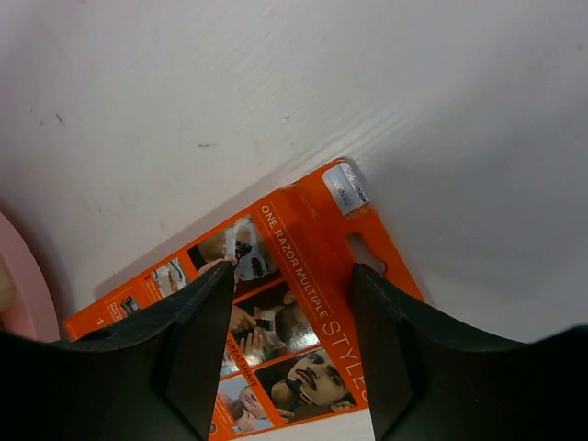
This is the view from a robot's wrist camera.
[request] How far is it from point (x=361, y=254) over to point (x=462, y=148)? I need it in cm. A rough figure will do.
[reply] 6 cm
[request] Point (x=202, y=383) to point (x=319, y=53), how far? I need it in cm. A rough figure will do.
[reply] 13 cm
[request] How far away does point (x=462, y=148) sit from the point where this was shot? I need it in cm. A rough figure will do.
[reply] 13 cm
